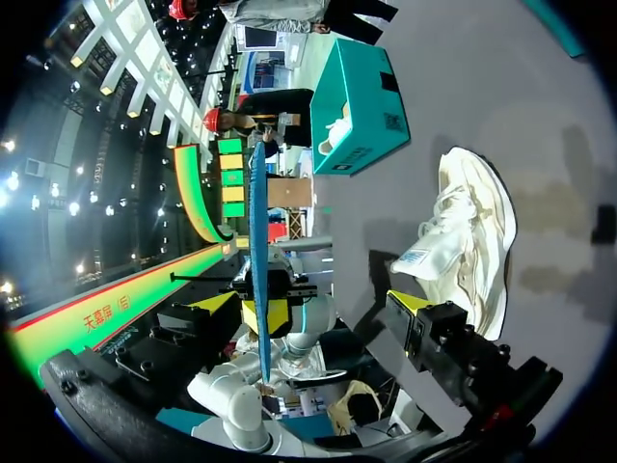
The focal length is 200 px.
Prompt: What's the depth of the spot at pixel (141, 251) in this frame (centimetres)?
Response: 445.2 centimetres.

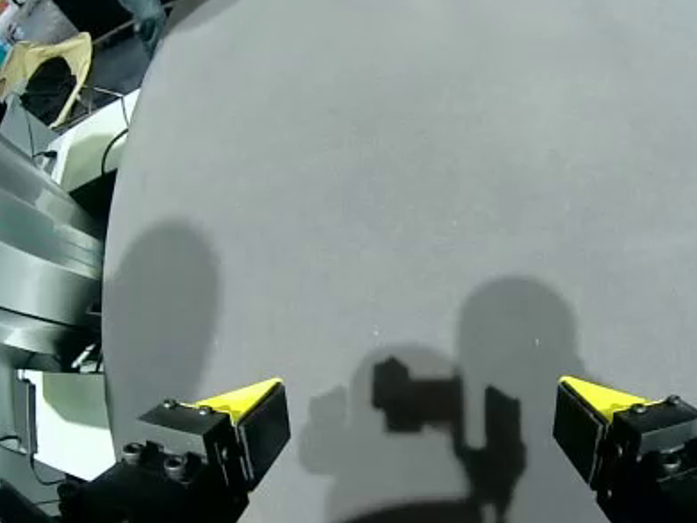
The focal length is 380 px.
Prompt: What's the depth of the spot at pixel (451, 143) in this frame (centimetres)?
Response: 25.3 centimetres.

